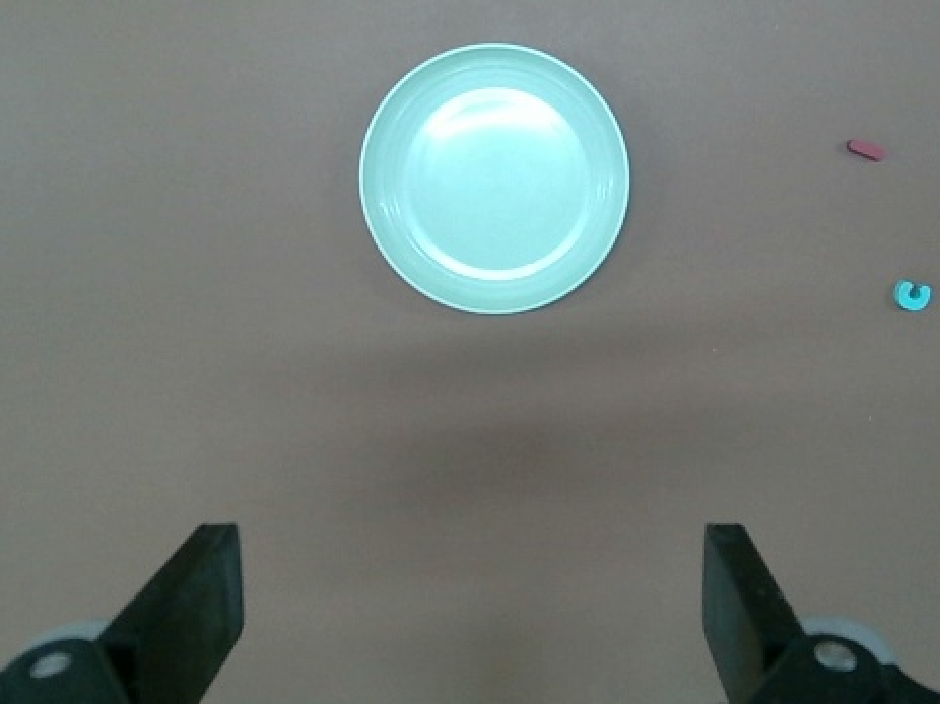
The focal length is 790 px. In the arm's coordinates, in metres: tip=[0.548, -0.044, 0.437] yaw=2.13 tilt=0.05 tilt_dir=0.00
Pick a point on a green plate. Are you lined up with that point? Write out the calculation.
Green plate: at (492, 159)
Going straight down, the gripper lands at: (527, 249)
Error right in the image ≈ -0.025 m
Error up in the image ≈ 0.069 m
Image right, in the arm's axes = (cos(yaw), sin(yaw)) = (cos(2.13), sin(2.13)) = (-0.531, 0.848)
Image up, in the arm's axes = (-sin(yaw), cos(yaw)) = (-0.848, -0.531)
Move = error right * image right + error up * image up = -0.025 * (-0.531, 0.848) + 0.069 * (-0.848, -0.531) = (-0.045, -0.058) m
Target = tip + move = (0.548, -0.044) + (-0.045, -0.058) = (0.503, -0.102) m
Distance to move = sqrt((-0.045)^2 + (-0.058)^2) = 0.073 m
Lined up (within 0.02 m)? 0.073 >= 0.02, so no
